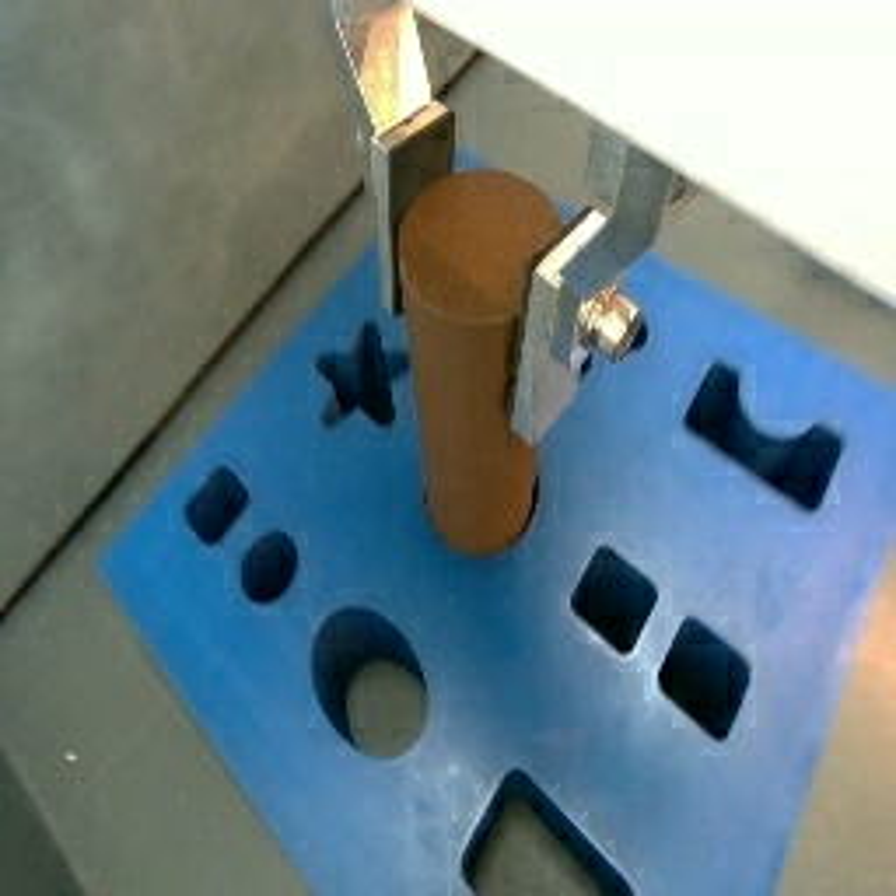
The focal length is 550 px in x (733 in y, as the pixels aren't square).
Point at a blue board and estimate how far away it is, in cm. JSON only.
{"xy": [687, 771], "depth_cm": 16.5}
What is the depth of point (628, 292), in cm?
24.4
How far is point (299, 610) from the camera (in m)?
0.200
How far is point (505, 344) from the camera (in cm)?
13.6
